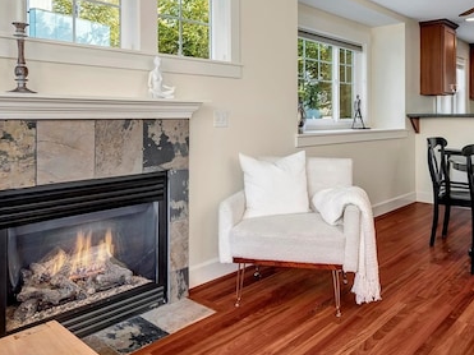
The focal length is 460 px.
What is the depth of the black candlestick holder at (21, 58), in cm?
208.2
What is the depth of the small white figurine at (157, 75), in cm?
265.4
